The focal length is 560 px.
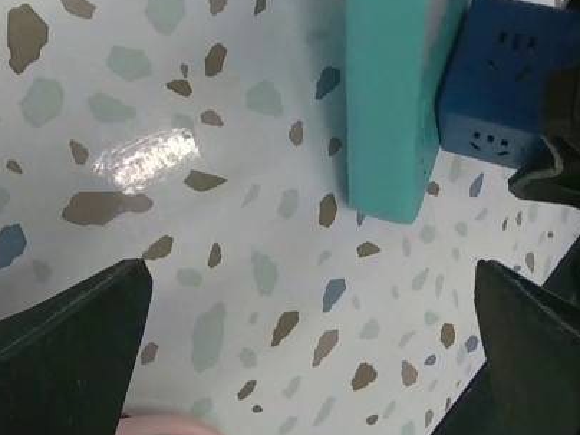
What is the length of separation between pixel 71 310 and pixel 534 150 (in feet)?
0.62

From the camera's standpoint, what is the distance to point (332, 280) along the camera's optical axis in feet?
0.91

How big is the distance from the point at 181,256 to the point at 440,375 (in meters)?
0.21

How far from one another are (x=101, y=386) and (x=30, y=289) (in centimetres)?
8.0

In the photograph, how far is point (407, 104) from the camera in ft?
0.71

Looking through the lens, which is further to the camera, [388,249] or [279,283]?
[388,249]

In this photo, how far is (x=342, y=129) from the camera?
268mm

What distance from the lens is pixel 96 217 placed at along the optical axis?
0.653 feet

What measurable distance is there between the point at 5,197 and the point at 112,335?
0.08 metres

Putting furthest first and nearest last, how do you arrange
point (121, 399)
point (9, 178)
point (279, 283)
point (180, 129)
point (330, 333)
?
1. point (330, 333)
2. point (279, 283)
3. point (180, 129)
4. point (9, 178)
5. point (121, 399)

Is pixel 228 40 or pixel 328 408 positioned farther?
pixel 328 408

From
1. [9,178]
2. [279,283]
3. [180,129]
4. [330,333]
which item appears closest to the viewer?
[9,178]

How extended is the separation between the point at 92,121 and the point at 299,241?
107mm

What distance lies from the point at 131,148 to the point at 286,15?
89mm

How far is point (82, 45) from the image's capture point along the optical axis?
0.612 feet

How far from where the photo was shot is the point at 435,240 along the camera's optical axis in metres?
0.33

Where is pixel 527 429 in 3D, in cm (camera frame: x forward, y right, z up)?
(10.8, 4.6, -4.1)

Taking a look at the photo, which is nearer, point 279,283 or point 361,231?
point 279,283

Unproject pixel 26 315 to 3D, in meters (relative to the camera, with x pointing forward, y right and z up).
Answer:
(0.108, -0.048, -0.018)

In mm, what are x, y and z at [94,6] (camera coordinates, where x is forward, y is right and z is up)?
(187, -65, 70)

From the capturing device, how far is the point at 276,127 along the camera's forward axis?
0.24 m

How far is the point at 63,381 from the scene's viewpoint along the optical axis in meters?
0.11

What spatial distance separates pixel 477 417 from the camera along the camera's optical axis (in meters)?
0.38
